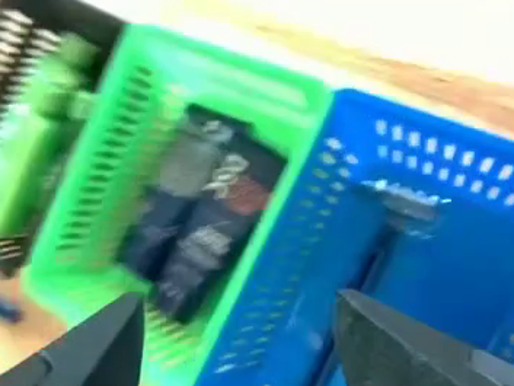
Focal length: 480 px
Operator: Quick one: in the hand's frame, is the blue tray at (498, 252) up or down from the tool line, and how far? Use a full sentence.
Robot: In gripper coordinates, the vertical correction needed to align with the blue tray at (498, 252) is 2.3 cm down.
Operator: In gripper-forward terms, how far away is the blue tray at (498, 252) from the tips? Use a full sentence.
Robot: The blue tray at (498, 252) lies ahead of the gripper tips, along the gripper axis, by 9.5 cm.
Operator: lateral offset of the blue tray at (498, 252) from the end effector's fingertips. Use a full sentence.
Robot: Taken left-right from the claw, the blue tray at (498, 252) is located 11.8 cm right.
